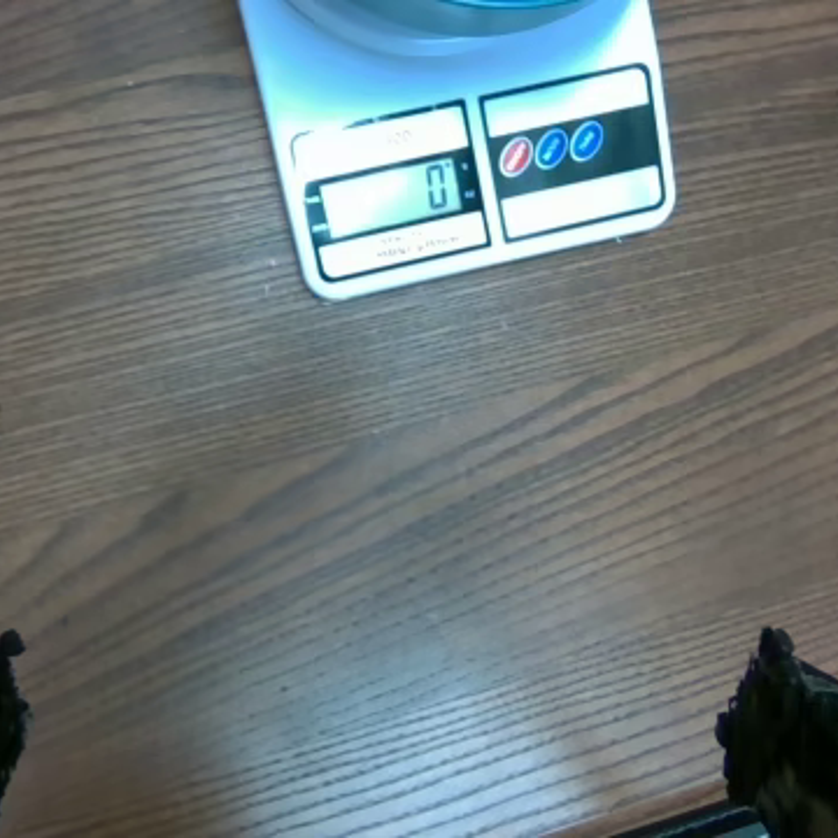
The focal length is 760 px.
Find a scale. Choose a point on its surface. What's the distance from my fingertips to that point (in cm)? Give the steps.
Where the fingertips would meet: at (384, 687), depth ≈ 9.5 cm
Scale: at (473, 154), depth ≈ 29.0 cm
Forward = object depth - fingertip depth = 29.0 - 9.5 = 19.5 cm
Right of the fingertips ≈ 3.2 cm
Down from the fingertips ≈ -13.6 cm
Straight-line distance = sqrt(forward^2 + right^2 + down^2) = sqrt(19.5^2 + 3.2^2 + (-13.6)^2) = 24.0 cm
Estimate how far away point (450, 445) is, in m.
0.319
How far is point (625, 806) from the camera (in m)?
0.342
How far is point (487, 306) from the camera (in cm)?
31.5
